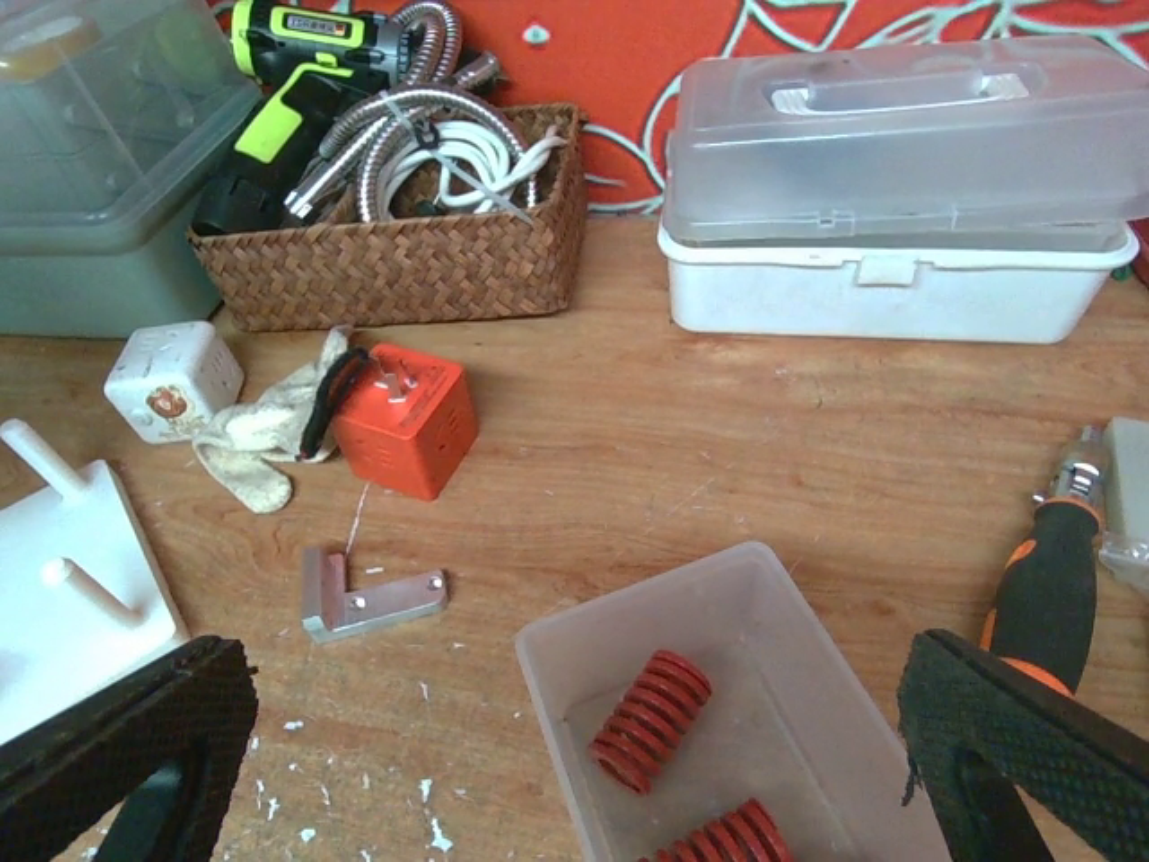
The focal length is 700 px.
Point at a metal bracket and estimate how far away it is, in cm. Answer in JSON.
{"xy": [336, 611], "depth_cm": 35.1}
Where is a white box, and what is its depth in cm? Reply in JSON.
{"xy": [947, 288], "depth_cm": 41.2}
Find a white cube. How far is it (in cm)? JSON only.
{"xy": [176, 376], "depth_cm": 41.9}
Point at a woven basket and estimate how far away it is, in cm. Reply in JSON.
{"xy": [449, 268], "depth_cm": 46.7}
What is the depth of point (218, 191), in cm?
46.8
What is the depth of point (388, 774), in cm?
30.4
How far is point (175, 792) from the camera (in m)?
0.083
